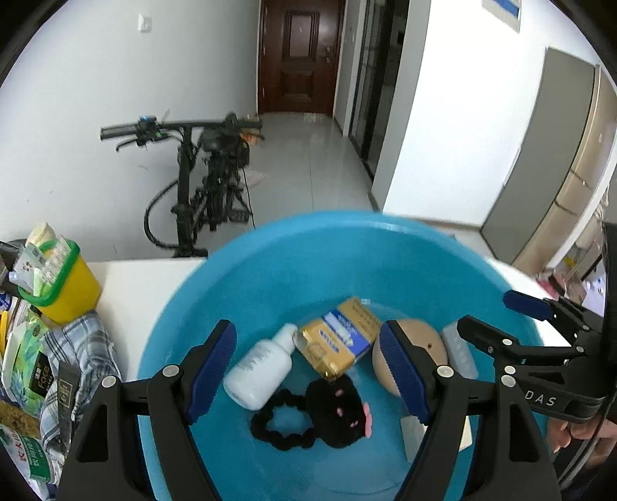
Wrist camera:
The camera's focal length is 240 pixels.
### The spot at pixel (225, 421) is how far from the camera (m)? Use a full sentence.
The spot at pixel (225, 421) has a depth from the camera of 0.15 meters.

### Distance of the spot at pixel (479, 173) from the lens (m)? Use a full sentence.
The distance between the lens and the spot at pixel (479, 173) is 1.24 meters.

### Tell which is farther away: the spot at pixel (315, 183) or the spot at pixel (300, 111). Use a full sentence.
Ranking the spot at pixel (315, 183) and the spot at pixel (300, 111) by depth, the farther comes out as the spot at pixel (300, 111).

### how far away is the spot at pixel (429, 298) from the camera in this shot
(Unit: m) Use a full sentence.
The spot at pixel (429, 298) is at a depth of 0.24 meters.

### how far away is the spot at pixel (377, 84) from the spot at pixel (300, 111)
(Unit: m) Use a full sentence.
The spot at pixel (300, 111) and the spot at pixel (377, 84) are 1.97 meters apart.

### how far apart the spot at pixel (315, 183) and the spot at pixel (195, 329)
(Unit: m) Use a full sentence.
The straight-line distance between the spot at pixel (315, 183) and the spot at pixel (195, 329) is 1.85 meters.

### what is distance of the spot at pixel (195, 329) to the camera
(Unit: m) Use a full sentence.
The camera is separated from the spot at pixel (195, 329) by 0.15 meters.

